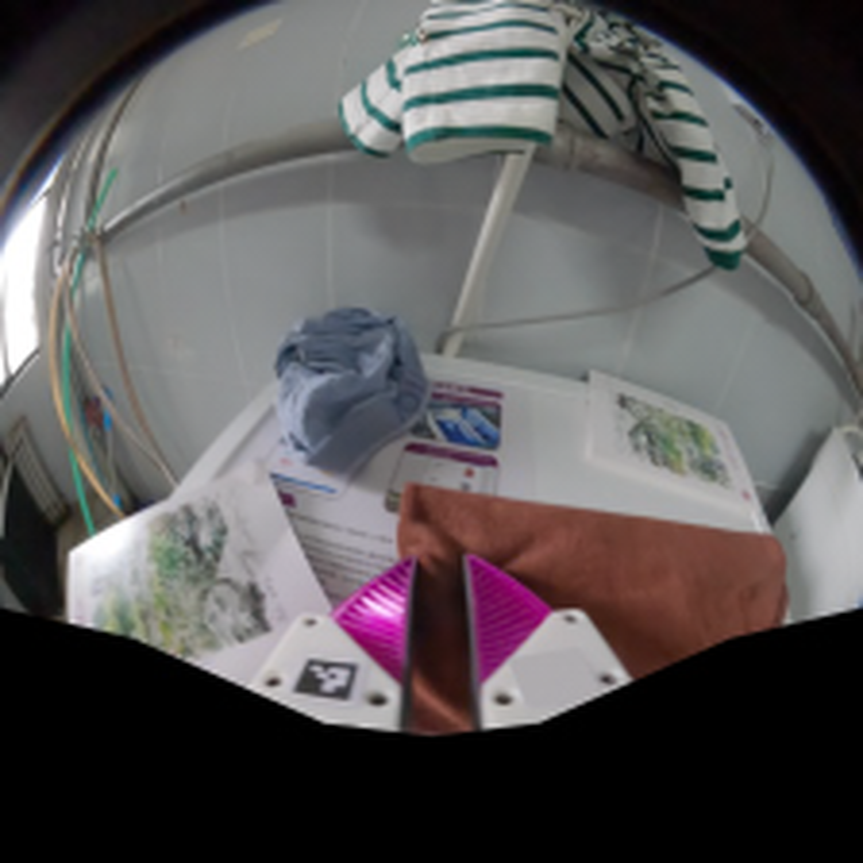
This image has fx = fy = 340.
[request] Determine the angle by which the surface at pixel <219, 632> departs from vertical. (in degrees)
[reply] 88
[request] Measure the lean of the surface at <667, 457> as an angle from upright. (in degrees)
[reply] 87
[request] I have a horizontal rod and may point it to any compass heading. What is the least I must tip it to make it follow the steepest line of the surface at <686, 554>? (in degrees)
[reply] 3
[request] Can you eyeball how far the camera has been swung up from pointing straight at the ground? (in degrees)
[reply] 50
